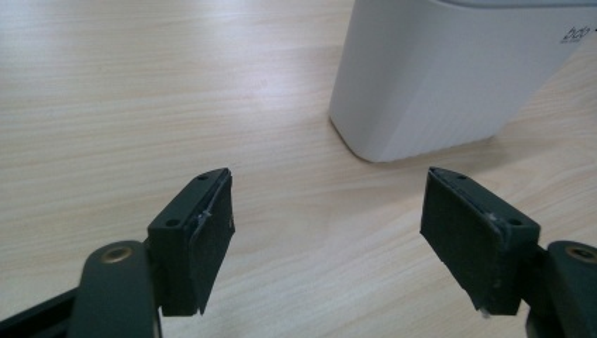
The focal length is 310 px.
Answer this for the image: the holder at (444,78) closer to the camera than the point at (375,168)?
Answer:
Yes
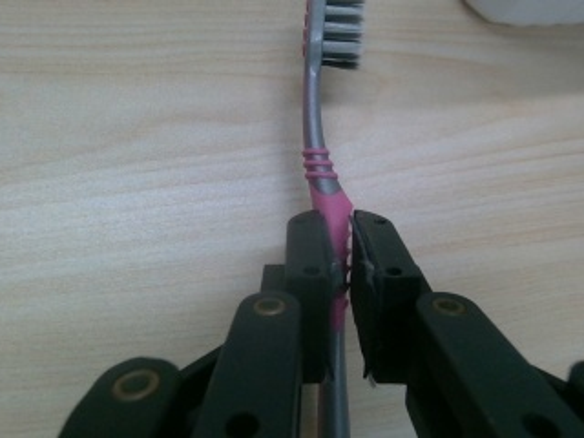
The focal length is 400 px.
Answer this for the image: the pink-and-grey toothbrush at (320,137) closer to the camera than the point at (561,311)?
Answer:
Yes
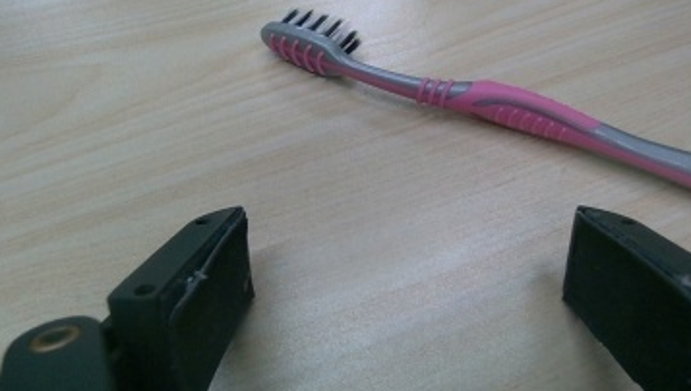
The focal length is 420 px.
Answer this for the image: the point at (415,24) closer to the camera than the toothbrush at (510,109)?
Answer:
No
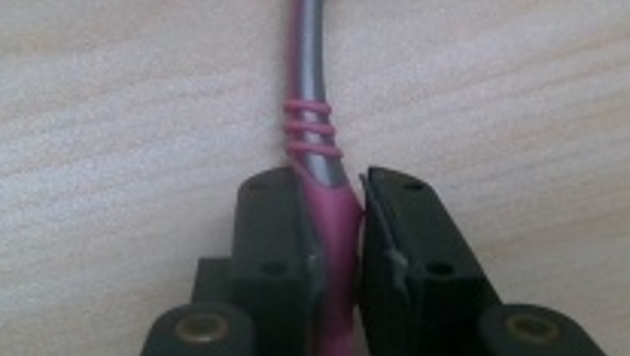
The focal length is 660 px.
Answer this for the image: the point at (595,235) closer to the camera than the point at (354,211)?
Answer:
No
